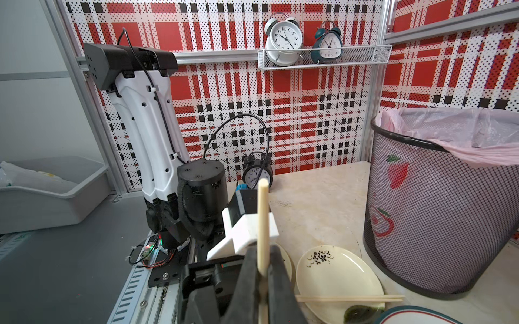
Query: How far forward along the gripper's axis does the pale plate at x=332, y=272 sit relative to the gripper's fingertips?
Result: 6.9 inches
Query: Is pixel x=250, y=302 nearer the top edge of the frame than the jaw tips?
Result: No
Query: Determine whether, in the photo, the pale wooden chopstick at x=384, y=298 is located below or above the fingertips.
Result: Below
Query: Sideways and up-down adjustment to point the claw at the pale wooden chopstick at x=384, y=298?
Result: 8.2 inches to the right, 9.8 inches down
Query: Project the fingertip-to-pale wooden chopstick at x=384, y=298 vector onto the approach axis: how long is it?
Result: 4.6 inches
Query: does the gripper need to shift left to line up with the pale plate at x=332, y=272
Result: No
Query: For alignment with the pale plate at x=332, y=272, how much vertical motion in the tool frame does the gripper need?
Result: 10.8 inches down
